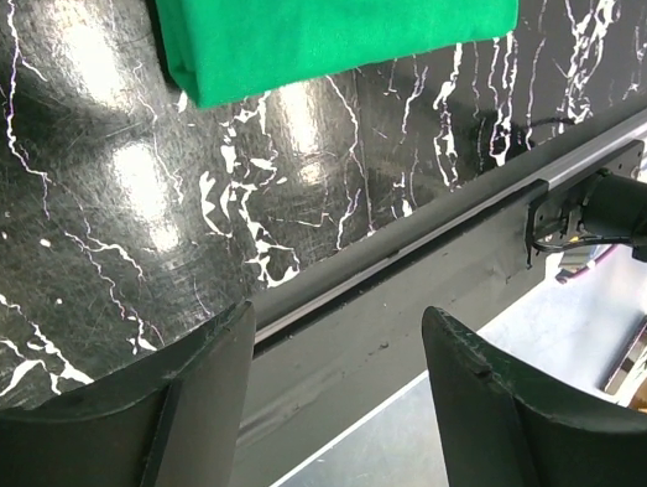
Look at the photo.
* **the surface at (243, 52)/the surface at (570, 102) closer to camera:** the surface at (243, 52)
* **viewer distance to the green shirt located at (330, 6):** 22.3 cm
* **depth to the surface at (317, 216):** 30.1 cm
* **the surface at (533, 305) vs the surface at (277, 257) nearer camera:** the surface at (277, 257)
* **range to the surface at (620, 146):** 49.9 cm
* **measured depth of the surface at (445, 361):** 12.1 cm
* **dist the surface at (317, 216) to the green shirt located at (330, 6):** 12.1 cm
